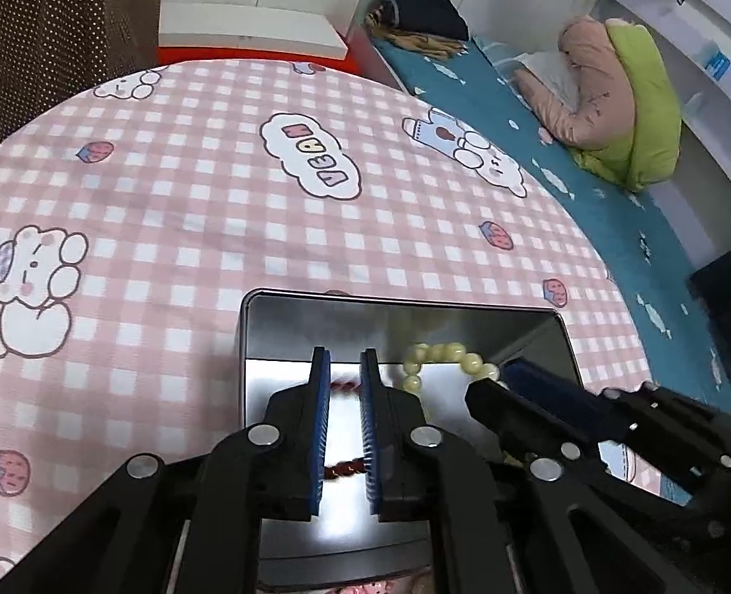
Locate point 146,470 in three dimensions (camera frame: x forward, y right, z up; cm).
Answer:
(6.4, -4.3, -3.6)

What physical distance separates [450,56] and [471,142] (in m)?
1.135

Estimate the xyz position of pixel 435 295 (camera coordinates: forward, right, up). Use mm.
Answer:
(241, 44, 1)

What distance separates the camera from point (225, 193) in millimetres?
221

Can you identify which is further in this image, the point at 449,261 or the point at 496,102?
the point at 496,102

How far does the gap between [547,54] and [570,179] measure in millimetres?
562

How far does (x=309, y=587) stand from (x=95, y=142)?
0.895ft

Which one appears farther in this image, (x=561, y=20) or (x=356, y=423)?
(x=561, y=20)

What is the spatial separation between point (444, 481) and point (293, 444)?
0.111ft

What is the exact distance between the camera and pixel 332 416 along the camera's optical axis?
0.179m

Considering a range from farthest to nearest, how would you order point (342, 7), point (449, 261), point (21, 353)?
point (342, 7)
point (449, 261)
point (21, 353)

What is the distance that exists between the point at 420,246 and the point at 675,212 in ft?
5.505

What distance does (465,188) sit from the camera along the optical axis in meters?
0.313

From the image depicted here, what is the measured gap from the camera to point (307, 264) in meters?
0.219

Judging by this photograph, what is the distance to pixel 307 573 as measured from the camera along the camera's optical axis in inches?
3.56

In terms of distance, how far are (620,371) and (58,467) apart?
37.6 centimetres

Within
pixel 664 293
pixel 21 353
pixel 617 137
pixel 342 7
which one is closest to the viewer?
pixel 21 353

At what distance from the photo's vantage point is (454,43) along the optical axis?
3.784 feet

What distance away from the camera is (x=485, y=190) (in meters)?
0.324

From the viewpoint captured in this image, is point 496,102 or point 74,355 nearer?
point 74,355

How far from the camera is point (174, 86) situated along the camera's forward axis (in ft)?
0.834

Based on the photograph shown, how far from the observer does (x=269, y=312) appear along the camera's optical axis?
0.133 metres

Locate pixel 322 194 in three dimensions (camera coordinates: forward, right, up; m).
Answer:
(0.250, -0.028, 0.067)
